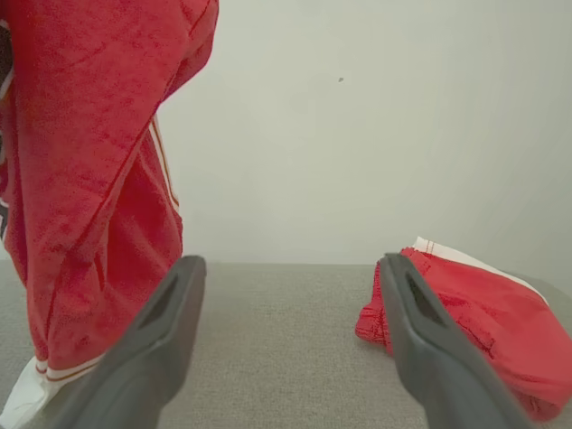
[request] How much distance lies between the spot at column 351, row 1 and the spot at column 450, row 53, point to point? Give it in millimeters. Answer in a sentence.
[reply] The segment joining the spot at column 351, row 1 and the spot at column 450, row 53 has a length of 144 millimeters.
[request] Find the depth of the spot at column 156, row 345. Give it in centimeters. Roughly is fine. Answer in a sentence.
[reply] The spot at column 156, row 345 sits 9 centimeters from the camera.
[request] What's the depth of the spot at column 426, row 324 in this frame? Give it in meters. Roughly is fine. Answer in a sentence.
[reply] Seen from the camera, the spot at column 426, row 324 lies at a depth of 0.09 meters.
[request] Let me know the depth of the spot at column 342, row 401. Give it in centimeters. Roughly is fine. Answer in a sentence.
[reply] From the lens, the spot at column 342, row 401 is about 30 centimeters away.
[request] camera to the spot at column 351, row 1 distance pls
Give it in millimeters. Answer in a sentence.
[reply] From where the picture was taken, the spot at column 351, row 1 is about 579 millimeters away.
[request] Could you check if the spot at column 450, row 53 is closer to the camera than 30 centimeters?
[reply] No
